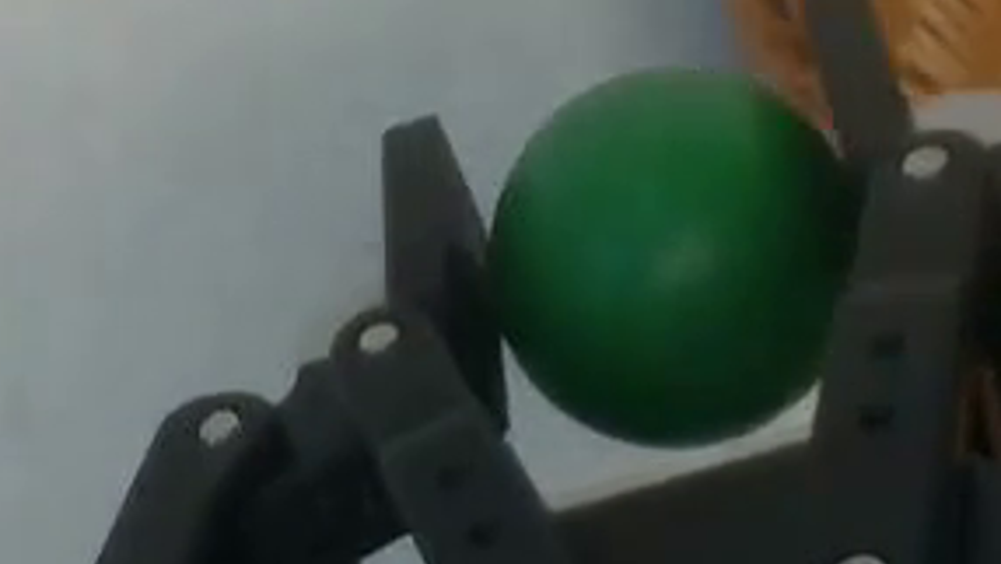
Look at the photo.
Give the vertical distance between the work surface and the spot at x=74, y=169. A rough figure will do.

0 cm

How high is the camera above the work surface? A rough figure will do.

34 cm

